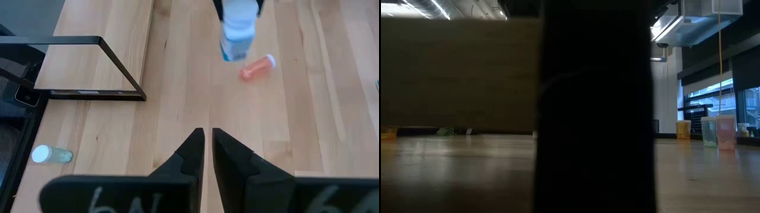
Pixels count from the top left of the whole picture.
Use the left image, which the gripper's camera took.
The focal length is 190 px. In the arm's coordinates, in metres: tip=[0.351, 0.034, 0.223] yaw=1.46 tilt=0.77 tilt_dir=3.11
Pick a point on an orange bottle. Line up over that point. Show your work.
Orange bottle: pixel (257, 66)
Spot straight below the gripper: (206, 170)
Gap right in the image ≈ 0.106 m
Gap up in the image ≈ 0.192 m
Image right, in the arm's axes = (cos(yaw), sin(yaw)) = (cos(1.46), sin(1.46)) = (0.111, 0.994)
Image up, in the arm's axes = (-sin(yaw), cos(yaw)) = (-0.994, 0.111)
Move = gap right * image right + gap up * image up = 0.106 * (0.111, 0.994) + 0.192 * (-0.994, 0.111) = (-0.179, 0.127) m
New position = tip + move = (0.351, 0.034) + (-0.179, 0.127) = (0.172, 0.161) m
Distance to move = sqrt((-0.179)^2 + 0.127^2) = 0.219 m
Lined up already (within 0.02 m)? 0.219 >= 0.02, so no
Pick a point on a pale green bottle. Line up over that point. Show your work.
Pale green bottle: pixel (52, 155)
Spot straight below the gripper: (206, 170)
Gap right in the image ≈ -0.238 m
Gap up in the image ≈ 0.017 m
Image right, in the arm's axes = (cos(yaw), sin(yaw)) = (cos(1.46), sin(1.46)) = (0.111, 0.994)
Image up, in the arm's axes = (-sin(yaw), cos(yaw)) = (-0.994, 0.111)
Move = gap right * image right + gap up * image up = -0.238 * (0.111, 0.994) + 0.017 * (-0.994, 0.111) = (-0.043, -0.235) m
New position = tip + move = (0.351, 0.034) + (-0.043, -0.235) = (0.308, -0.201) m
Distance to move = sqrt((-0.043)^2 + (-0.235)^2) = 0.239 m
Lined up already (within 0.02 m)? 0.239 >= 0.02, so no
